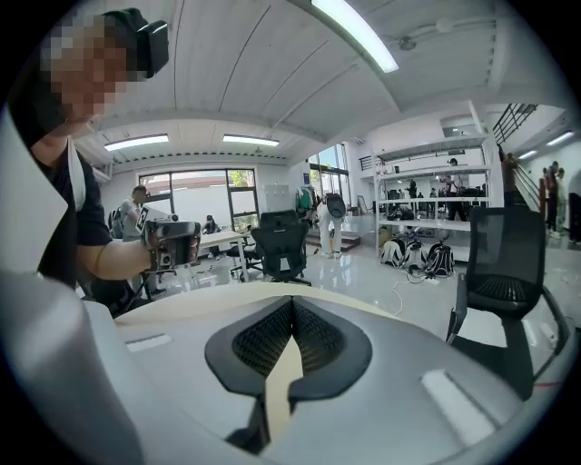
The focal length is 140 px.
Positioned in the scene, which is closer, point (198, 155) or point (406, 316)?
point (406, 316)

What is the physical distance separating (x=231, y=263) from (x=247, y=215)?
201.7 cm

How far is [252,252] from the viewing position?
2.168 m

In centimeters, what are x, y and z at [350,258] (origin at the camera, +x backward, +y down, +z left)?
(-250.0, 53.8, -112.4)

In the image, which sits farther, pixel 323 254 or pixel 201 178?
pixel 201 178

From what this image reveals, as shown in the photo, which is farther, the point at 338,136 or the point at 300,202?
the point at 300,202

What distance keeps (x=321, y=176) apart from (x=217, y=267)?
4993mm

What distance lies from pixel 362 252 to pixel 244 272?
7.617 ft

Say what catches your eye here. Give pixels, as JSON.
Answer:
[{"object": "mesh-backed chair", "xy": [504, 281]}]

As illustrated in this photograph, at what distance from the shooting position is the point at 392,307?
1.109 meters

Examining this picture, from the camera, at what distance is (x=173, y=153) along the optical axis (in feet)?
8.544

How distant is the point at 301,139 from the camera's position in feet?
10.773

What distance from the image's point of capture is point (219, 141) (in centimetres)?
272.9

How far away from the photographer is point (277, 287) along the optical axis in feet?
1.674

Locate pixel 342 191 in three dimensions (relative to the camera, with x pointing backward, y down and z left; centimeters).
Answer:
(-618.4, -187.8, -238.8)

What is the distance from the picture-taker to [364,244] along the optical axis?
305.0cm

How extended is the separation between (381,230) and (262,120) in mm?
3040

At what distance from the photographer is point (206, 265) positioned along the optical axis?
2.874 metres
